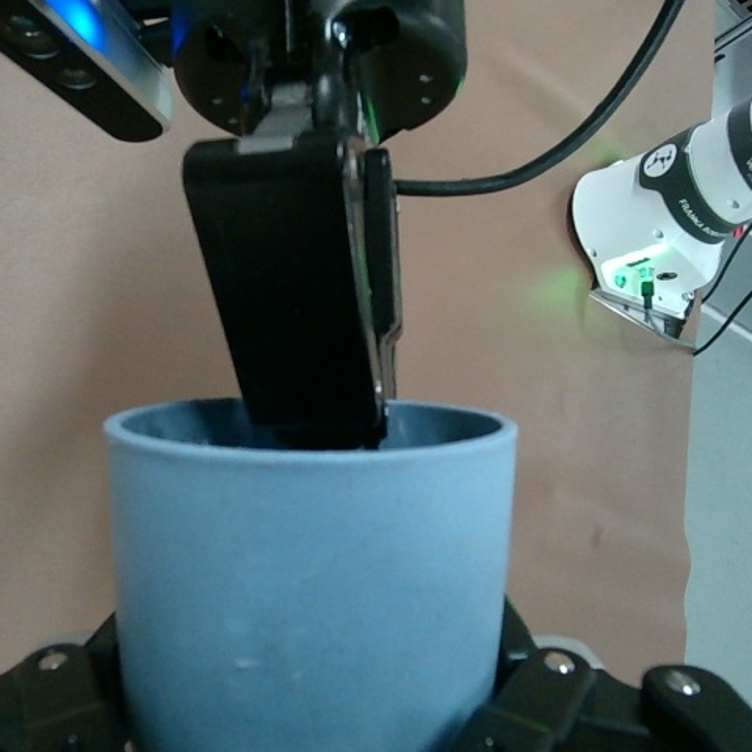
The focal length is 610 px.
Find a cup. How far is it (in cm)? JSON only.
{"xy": [312, 596], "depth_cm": 8.6}
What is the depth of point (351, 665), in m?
0.089
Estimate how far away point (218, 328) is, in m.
0.493
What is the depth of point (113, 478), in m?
0.101
